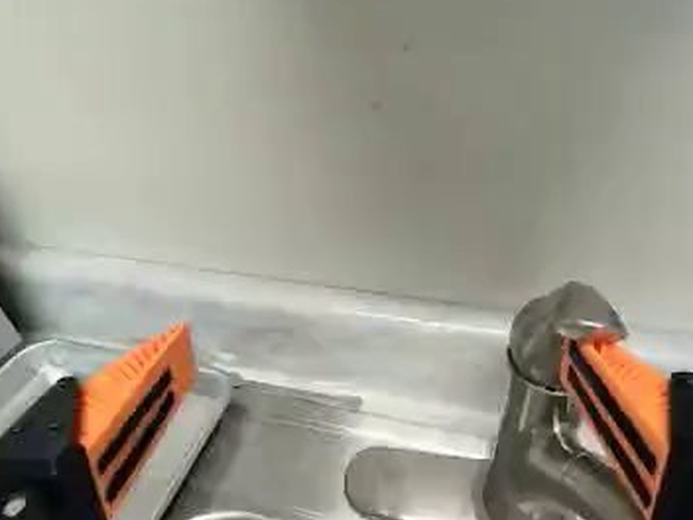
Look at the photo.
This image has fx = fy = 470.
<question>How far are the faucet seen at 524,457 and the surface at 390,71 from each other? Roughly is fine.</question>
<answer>The distance is about 25 cm.</answer>
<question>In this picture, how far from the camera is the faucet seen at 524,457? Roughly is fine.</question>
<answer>About 28 cm.</answer>
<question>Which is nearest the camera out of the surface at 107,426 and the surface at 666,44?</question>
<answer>The surface at 107,426.</answer>
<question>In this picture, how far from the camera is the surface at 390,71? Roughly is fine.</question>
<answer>Somewhere near 29 cm.</answer>
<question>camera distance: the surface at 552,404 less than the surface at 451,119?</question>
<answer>yes</answer>
